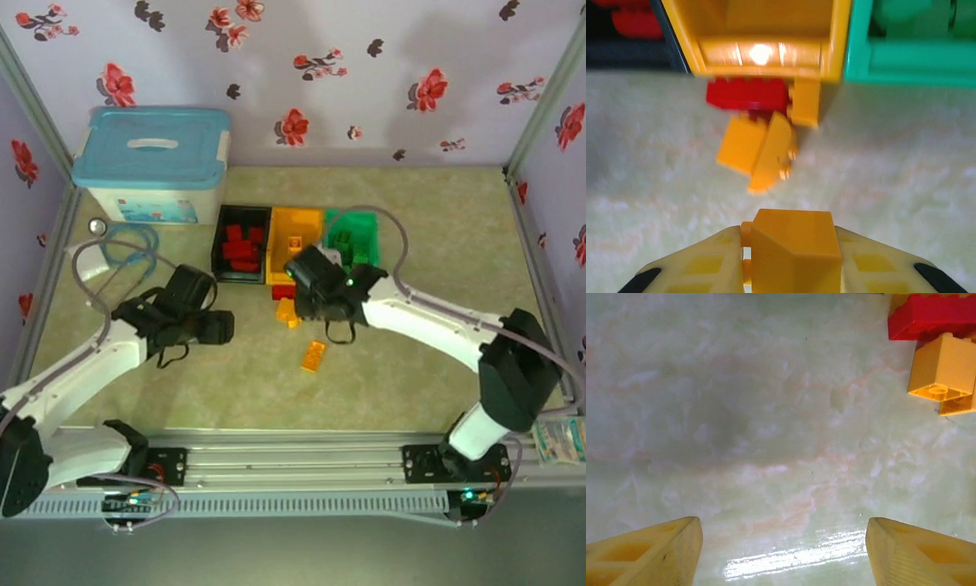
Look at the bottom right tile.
Q: the surface at (730, 565) vs the surface at (888, 524), which is further away
A: The surface at (730, 565) sits farther back.
Q: the surface at (963, 440) vs the red lego at (933, 314), which is further away
A: The surface at (963, 440) sits farther back.
Q: 80 millimetres — is the yellow-orange lego at (943, 372) closer than that to the camera? True or false?
A: false
Q: What margin of depth does the surface at (953, 485) have over the surface at (611, 418)?
A: I'd say 32 millimetres.
Q: Can you measure the red lego at (933, 314) to the yellow-orange lego at (943, 372)?
A: It comes to 43 millimetres.
Q: Quick one: depth of the surface at (878, 429)?
A: Maybe 200 millimetres.
